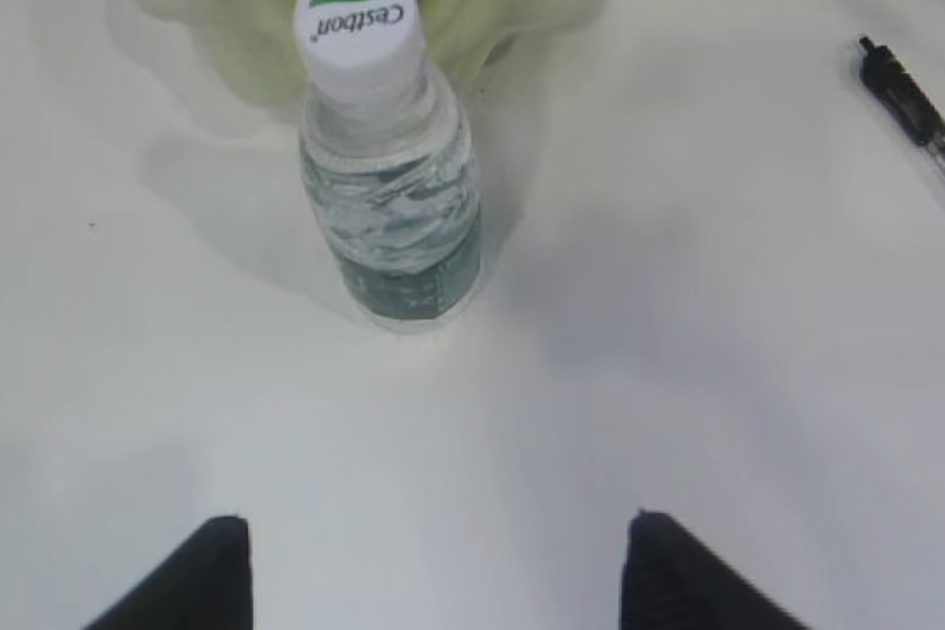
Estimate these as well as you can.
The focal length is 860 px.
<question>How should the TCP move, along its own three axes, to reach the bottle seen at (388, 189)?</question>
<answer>left: 1.3 centimetres, then up: 2.6 centimetres, then forward: 15.4 centimetres</answer>
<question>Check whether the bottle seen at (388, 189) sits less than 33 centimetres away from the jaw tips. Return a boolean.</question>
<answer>true</answer>
